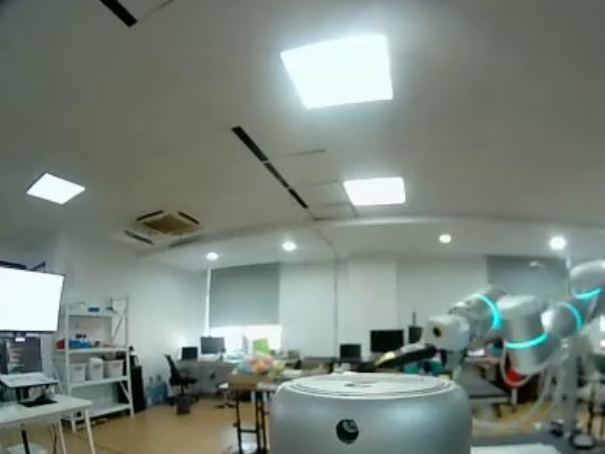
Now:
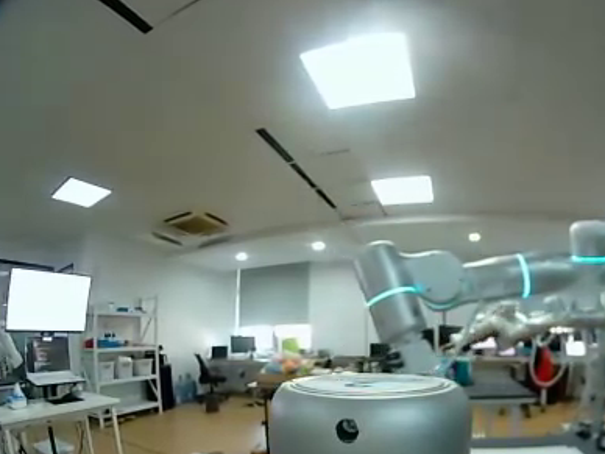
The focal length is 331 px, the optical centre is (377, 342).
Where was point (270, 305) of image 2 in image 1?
[240, 305]
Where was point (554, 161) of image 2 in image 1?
[528, 165]
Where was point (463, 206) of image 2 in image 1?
[434, 208]
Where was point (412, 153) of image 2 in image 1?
[386, 154]
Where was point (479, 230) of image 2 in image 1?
[450, 231]
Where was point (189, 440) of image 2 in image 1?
[161, 443]
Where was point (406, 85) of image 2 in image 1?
[384, 86]
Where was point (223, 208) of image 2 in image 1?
[196, 207]
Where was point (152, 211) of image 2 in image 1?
[125, 209]
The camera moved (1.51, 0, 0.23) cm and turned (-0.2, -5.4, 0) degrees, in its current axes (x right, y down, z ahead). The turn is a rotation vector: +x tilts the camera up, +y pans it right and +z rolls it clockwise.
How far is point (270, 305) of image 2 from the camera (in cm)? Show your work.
In image 1: (240, 305)
Lens distortion: too large to triangulate
Depth by eye ≈ 554.2 cm
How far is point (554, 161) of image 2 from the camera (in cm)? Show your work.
In image 1: (528, 165)
Lens distortion: too large to triangulate
Depth by eye ≈ 238.7 cm
